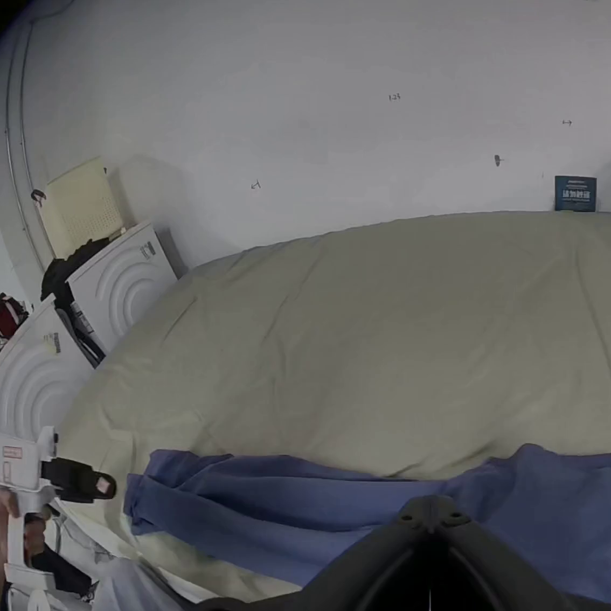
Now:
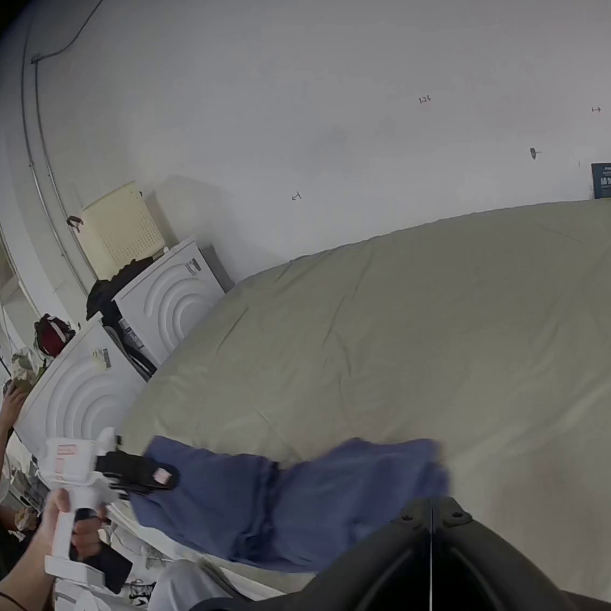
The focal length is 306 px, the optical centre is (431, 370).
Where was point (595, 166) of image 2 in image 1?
[558, 179]
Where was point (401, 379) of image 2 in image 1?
[334, 385]
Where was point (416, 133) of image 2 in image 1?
[382, 131]
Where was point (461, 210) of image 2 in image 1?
[419, 212]
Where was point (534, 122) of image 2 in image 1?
[502, 129]
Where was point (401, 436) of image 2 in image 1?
[328, 445]
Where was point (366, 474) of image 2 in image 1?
[288, 484]
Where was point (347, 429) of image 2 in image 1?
[276, 435]
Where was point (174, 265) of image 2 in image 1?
[129, 247]
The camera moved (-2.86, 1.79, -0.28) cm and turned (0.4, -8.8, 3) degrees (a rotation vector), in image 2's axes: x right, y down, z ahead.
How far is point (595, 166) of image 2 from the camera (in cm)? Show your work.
In image 1: (558, 179)
Lens distortion: too large to triangulate
Estimated depth ≈ 88.1 cm
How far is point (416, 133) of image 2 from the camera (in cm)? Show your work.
In image 1: (382, 131)
Lens distortion: too large to triangulate
Estimated depth ≈ 90.4 cm
